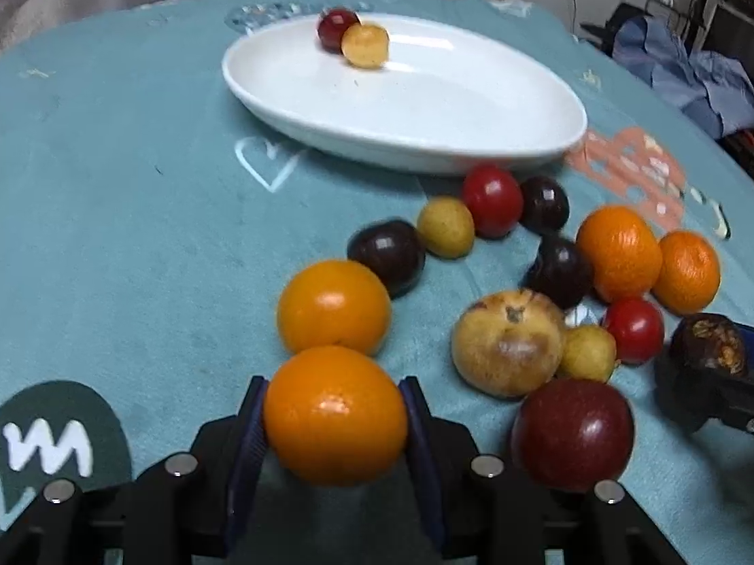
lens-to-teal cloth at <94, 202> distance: 19.4 cm
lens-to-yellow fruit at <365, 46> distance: 29.1 cm
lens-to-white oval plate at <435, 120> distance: 25.8 cm
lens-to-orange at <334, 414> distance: 9.3 cm
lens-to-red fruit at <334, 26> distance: 30.2 cm
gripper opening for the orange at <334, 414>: 3.6 cm
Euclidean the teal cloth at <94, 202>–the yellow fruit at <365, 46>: 23.0 cm
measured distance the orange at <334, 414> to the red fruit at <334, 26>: 32.0 cm
